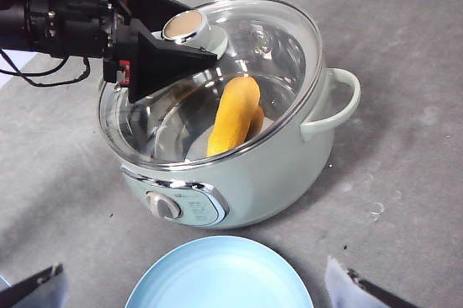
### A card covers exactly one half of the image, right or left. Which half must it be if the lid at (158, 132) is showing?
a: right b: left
a: right

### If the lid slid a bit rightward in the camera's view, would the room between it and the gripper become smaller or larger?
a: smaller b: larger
a: smaller

